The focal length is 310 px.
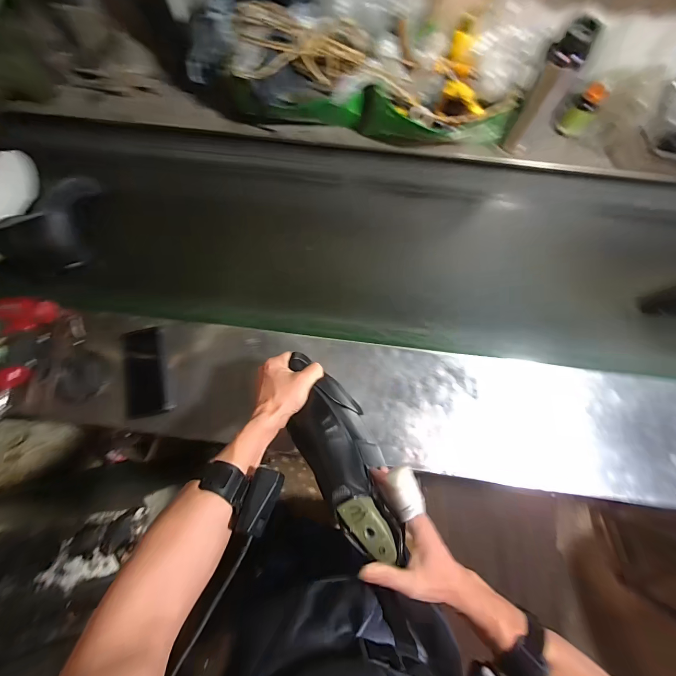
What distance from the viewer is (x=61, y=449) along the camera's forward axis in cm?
105.3

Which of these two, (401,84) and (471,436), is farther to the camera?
(401,84)

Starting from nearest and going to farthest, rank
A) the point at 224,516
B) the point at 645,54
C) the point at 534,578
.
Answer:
the point at 224,516 → the point at 645,54 → the point at 534,578

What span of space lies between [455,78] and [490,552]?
4.893ft

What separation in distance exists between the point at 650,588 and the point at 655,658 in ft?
0.812

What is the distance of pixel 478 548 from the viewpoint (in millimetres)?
1182

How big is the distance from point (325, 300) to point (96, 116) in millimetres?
728

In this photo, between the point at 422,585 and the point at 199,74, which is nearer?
the point at 422,585

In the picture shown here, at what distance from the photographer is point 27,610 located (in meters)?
0.610

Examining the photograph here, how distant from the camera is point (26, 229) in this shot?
0.609 metres

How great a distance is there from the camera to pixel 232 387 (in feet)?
1.944

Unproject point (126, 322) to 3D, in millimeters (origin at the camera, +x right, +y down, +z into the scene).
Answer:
(-426, -32, 628)

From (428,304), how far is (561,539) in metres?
1.247

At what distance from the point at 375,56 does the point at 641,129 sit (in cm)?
60.6

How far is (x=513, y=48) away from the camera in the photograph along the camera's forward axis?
59.2 centimetres

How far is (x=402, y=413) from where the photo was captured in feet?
1.943

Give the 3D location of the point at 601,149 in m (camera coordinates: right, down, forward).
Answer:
(0.627, -0.448, 0.741)

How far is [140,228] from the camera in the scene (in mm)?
648

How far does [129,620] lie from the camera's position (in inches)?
10.26

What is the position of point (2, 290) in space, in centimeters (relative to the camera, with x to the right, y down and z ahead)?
(-70.3, -9.9, 65.3)

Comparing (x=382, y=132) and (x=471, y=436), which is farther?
(x=382, y=132)

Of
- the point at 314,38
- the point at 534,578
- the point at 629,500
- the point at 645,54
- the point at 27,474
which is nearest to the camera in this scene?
the point at 629,500

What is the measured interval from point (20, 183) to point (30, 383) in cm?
53.9
